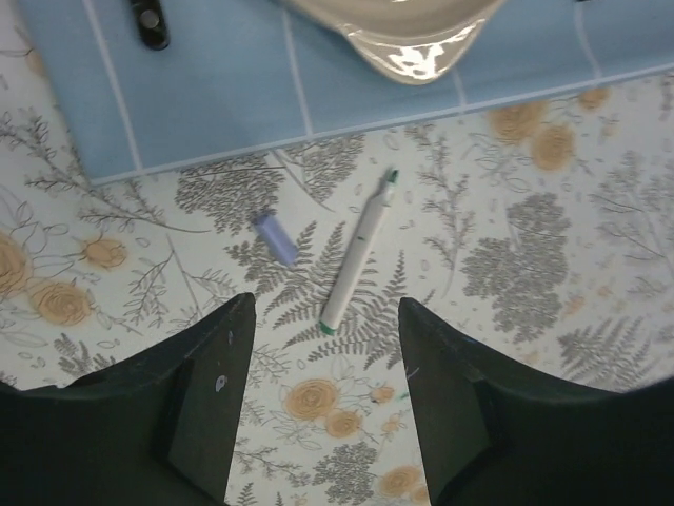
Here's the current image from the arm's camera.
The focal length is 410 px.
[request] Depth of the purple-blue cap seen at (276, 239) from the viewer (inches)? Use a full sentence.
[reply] The distance between the lens and the purple-blue cap seen at (276, 239) is 9.1 in.
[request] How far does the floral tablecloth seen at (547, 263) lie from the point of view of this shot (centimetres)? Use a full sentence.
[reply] From where the picture was taken, the floral tablecloth seen at (547, 263) is about 30.5 cm away.
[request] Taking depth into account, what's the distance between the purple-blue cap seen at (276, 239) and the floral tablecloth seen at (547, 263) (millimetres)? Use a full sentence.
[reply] The direct distance between the purple-blue cap seen at (276, 239) and the floral tablecloth seen at (547, 263) works out to 206 mm.
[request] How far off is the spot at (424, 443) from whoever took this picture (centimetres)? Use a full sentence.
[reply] In this image, the depth of the spot at (424, 443) is roughly 10.9 cm.
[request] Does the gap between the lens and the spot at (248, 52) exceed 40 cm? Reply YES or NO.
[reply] NO.
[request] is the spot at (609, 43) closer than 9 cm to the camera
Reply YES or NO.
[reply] NO.
